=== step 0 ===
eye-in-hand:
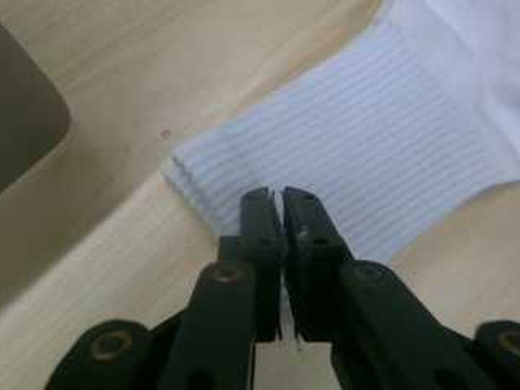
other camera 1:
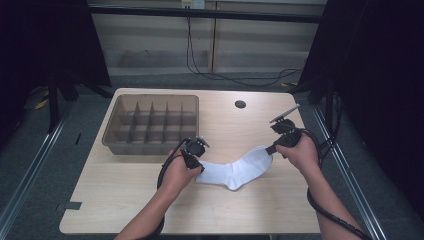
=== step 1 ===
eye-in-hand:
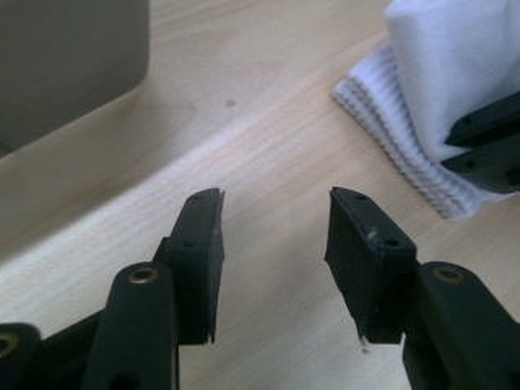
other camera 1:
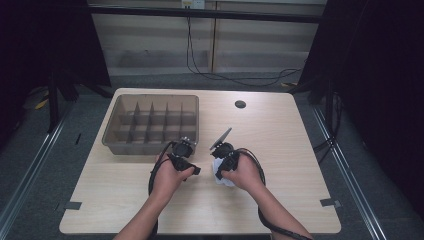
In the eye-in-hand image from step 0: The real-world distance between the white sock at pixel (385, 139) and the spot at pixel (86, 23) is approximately 0.118 metres.
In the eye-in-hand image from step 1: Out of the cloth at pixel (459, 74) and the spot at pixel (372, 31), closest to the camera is the cloth at pixel (459, 74).
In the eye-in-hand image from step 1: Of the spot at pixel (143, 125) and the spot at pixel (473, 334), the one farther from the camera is the spot at pixel (143, 125).
